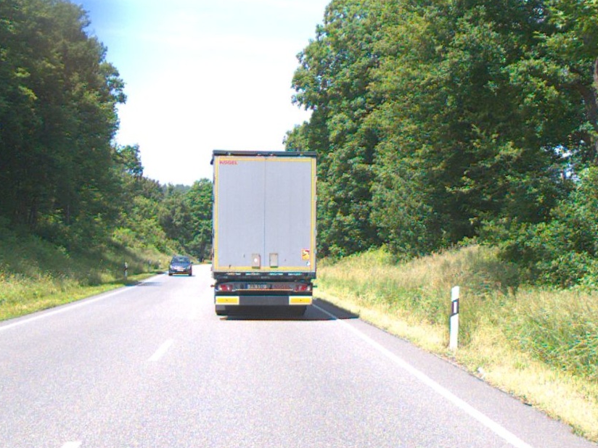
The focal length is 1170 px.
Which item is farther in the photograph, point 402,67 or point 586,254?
point 402,67

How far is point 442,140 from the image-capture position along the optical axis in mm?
49983

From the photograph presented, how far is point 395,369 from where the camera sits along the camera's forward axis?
16.2 meters

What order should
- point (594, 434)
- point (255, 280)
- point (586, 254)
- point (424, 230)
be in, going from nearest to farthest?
point (594, 434)
point (586, 254)
point (255, 280)
point (424, 230)

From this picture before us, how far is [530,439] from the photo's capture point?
395 inches

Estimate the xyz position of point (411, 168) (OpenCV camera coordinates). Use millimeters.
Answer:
(4991, -2343, 52480)

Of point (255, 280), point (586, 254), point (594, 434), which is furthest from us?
point (255, 280)

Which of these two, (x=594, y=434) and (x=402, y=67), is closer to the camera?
(x=594, y=434)

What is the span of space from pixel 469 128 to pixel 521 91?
79.4 feet

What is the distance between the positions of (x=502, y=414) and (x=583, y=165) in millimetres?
19891

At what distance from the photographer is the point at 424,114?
5378cm

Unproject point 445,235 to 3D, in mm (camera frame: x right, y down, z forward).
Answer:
(6529, 490, 52136)

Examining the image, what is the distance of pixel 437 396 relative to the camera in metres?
13.1

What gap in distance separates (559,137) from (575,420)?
20.5 meters

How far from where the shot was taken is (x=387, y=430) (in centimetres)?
1050

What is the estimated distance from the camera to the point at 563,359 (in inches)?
687

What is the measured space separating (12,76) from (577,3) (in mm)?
52965

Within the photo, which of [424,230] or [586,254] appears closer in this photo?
[586,254]

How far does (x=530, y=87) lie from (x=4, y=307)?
15.3m

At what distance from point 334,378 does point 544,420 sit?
4.22 metres

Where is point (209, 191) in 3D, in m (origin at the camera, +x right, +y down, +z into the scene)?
(-2.11, -0.74, 27.71)

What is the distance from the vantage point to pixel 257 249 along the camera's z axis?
27.6 m

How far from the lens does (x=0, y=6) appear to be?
60.1m
